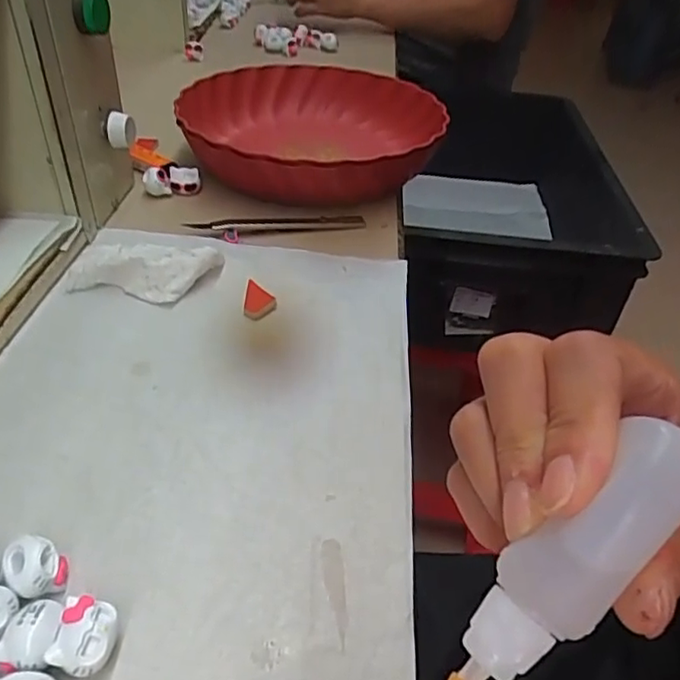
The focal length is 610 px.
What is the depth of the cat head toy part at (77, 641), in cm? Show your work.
Edges: (102, 600), (71, 677)
Physical size ≈ 3.1 cm
Apparent size = √((102 − 71)² + (677 − 600)²) = 83 px
Distance = focal length × physical size ÷ apparent size = 610 × 3.1 ÷ 83 = 22.8 cm
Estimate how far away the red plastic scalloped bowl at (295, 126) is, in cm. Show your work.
Edges: (173, 109), (449, 124)
Physical size ≈ 25.6 cm
Apparent size = √((449 − 173)² + (124 − 109)²) = 276 px
Distance = focal length × physical size ÷ apparent size = 610 × 25.6 ÷ 276 = 56.6 cm
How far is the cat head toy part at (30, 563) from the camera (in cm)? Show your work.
Edges: (0, 569), (69, 569)
Physical size ≈ 2.8 cm
Apparent size = 69 − 0 = 69 px
Distance = focal length × physical size ÷ apparent size = 610 × 2.8 ÷ 69 = 24.8 cm
